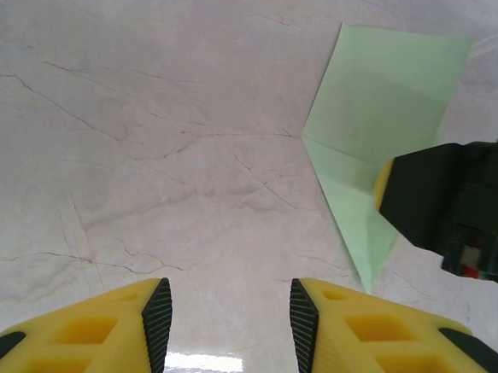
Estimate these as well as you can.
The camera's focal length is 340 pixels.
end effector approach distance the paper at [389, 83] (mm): 212
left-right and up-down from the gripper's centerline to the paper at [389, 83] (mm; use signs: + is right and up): 134, 15
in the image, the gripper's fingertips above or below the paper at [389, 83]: below
